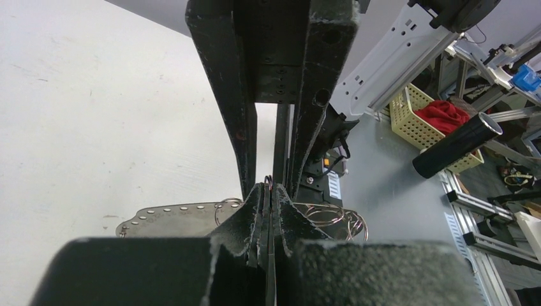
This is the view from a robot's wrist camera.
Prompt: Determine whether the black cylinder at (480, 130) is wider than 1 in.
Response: Yes.

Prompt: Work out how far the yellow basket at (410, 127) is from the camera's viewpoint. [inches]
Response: About 32.2 in.

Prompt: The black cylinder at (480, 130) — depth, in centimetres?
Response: That's 65.0 cm.

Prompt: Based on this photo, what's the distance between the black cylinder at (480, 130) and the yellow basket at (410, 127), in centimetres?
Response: It's about 19.0 cm.

